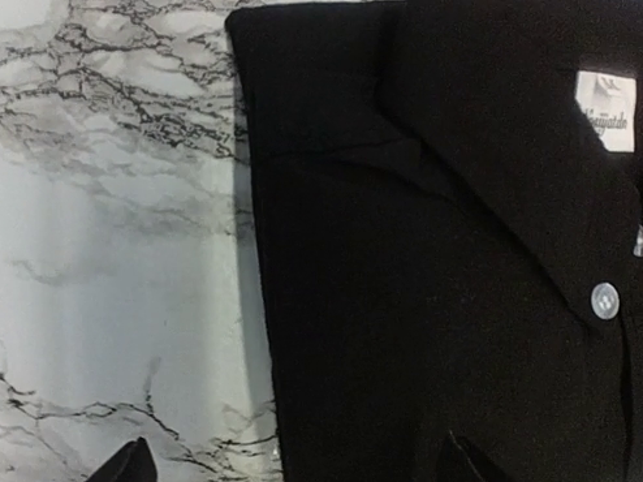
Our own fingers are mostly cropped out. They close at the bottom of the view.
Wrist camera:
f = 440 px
Input: The black cloth at (447, 210) — how far ahead of the fingertips along the approach axis, in centimeters? Number only.
Output: 6
Input: Figure out whether the grey button at (603, 297) lies left or right of the hand.
Output: right
Input: To center the gripper on the black cloth at (447, 210), go left or right?
Output: right
Input: After a 6 cm push forward along its pointing axis, is the end effector still shy of the grey button at (603, 297)? Yes or no?
Output: No
Input: Given the wrist camera frame, should the end effector be moved up or down to point directly at the black cloth at (447, 210)?
Output: up
